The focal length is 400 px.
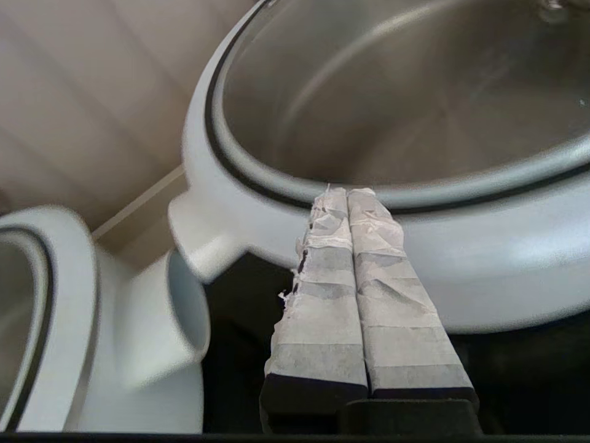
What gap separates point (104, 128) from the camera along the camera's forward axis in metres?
0.402

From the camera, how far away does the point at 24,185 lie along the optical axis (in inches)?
15.95

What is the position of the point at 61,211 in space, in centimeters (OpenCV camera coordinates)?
(-16.5, -0.7, 28.9)

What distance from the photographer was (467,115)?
11.35 inches

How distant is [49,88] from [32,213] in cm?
12.9

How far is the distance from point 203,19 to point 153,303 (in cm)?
27.9

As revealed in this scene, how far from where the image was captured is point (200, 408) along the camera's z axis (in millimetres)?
266

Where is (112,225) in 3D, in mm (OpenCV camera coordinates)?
(-197, 4, 440)

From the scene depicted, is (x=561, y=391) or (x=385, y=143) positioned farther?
(x=385, y=143)

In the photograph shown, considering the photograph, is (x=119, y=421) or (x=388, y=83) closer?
(x=119, y=421)

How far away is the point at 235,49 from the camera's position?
0.315 meters

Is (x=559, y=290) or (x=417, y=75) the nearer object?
(x=559, y=290)

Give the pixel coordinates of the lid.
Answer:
(412, 197)

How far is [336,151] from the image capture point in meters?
0.329

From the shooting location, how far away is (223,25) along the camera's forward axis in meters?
0.387

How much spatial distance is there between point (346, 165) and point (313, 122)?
0.188 feet

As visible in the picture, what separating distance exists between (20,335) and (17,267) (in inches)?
3.68

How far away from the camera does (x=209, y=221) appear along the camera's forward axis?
25.6cm
